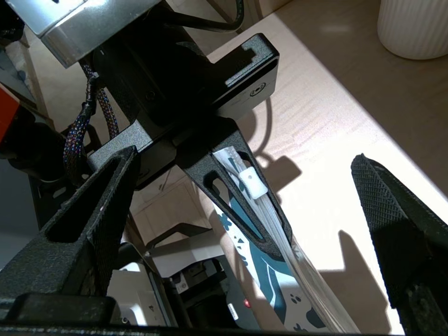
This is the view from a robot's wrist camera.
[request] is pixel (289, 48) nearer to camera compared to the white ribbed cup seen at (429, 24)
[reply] no
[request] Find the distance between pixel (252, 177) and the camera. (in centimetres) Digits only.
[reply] 15.7
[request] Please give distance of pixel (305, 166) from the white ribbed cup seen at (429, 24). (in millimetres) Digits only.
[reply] 168
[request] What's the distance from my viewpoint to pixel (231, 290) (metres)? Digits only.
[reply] 0.787
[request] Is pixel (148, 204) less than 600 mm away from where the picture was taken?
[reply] no
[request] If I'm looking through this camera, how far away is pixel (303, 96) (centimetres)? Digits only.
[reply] 34.3
